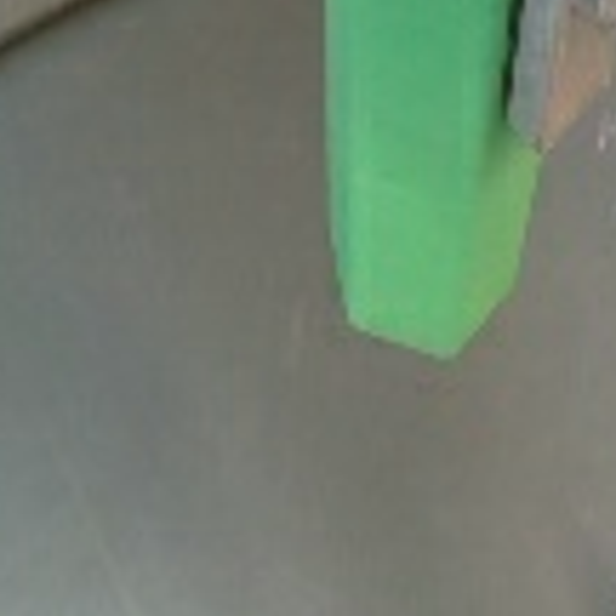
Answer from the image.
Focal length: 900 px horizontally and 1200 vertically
* **lens-to-surface at 59,356 distance:** 11.4 inches
* **the surface at 231,596 distance to camera:** 10.2 inches
* **Euclidean distance the surface at 601,373 to the surface at 139,356:** 5.8 inches
* **distance from the surface at 25,191 to the surface at 37,327:** 1.6 inches
* **depth reading for the surface at 145,567:** 10.4 inches
* **camera range to the surface at 601,373:** 11.2 inches
* **the surface at 139,356 depth:** 11.4 inches
* **the surface at 25,191 camera distance:** 12.3 inches
